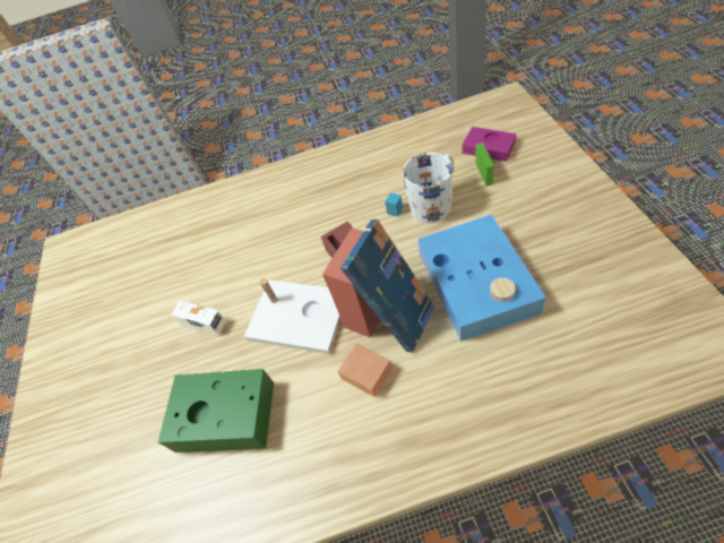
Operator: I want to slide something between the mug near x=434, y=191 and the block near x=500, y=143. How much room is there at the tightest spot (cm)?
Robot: 9.9 cm
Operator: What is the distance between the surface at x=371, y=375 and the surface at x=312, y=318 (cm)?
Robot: 16.3 cm
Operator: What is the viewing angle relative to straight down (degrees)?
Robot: 38 degrees
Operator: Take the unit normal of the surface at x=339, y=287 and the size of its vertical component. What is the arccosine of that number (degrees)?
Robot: 90 degrees
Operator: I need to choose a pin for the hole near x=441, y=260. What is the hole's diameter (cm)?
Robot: 2.9 cm
